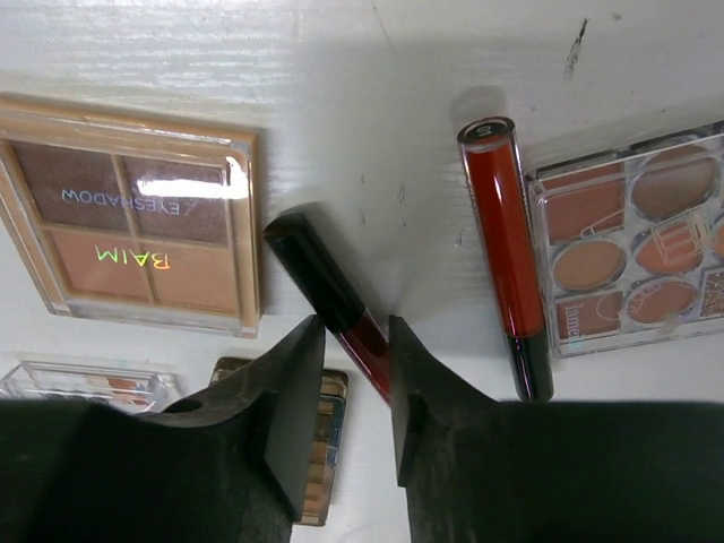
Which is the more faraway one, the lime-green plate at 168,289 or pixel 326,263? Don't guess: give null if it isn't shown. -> null
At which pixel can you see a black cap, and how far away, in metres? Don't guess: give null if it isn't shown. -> 322,272, 0.127 metres
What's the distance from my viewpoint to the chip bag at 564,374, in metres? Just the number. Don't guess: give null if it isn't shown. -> null
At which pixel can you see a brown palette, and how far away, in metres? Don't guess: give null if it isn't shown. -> 330,441, 0.192 metres
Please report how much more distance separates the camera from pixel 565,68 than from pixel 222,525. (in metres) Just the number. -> 0.037
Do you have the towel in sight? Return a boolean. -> false
